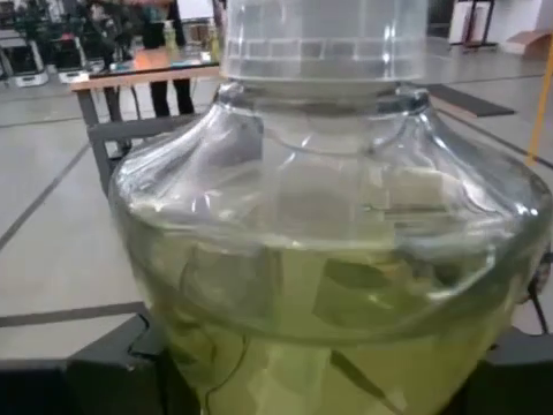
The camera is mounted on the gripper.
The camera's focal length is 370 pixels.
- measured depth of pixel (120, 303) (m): 1.65
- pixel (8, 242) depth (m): 2.12
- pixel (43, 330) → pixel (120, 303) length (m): 0.33
